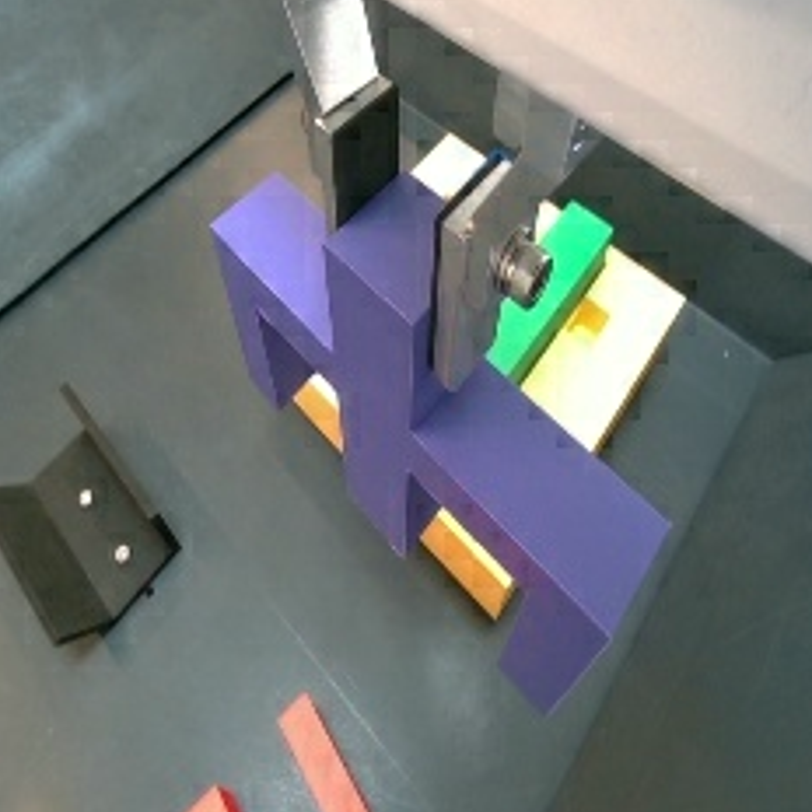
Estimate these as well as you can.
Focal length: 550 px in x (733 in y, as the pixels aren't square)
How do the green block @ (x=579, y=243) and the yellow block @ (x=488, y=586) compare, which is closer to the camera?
The yellow block.

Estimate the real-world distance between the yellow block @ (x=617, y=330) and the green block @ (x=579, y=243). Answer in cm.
About 5.6cm.

